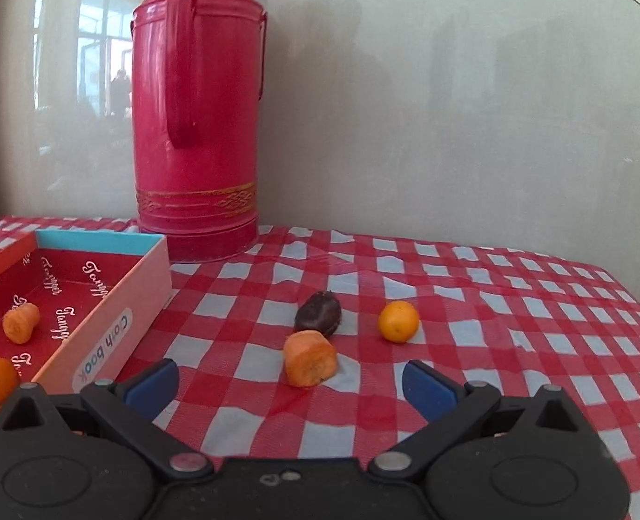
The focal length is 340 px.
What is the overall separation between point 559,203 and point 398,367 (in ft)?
1.40

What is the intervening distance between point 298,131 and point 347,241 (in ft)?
0.53

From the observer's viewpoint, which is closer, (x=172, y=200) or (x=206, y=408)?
(x=206, y=408)

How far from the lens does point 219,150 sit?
1.069 feet

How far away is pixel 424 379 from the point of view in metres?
0.11

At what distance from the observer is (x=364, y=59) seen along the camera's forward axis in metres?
0.40

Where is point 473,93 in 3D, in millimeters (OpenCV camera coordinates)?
(214, -230, 405)

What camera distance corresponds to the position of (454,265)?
399mm

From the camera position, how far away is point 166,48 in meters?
0.24

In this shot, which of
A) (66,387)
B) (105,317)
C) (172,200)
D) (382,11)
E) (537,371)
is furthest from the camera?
(382,11)

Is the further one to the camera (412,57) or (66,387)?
(412,57)

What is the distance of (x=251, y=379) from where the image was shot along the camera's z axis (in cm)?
21.2

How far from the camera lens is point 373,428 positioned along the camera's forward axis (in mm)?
183

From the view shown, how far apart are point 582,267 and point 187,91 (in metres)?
0.60

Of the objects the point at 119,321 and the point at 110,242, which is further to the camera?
the point at 110,242

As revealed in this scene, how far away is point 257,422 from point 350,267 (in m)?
0.21

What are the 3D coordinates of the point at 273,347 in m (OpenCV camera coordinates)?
(-0.033, 0.063, 0.246)

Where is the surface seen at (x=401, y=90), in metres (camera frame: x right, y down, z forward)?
(0.111, -0.226, 0.414)

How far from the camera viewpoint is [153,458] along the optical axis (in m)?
0.05

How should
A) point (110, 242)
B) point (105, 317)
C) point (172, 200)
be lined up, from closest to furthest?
1. point (105, 317)
2. point (110, 242)
3. point (172, 200)

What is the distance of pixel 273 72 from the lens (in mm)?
412

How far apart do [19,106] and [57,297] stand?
478mm

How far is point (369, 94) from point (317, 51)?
90mm
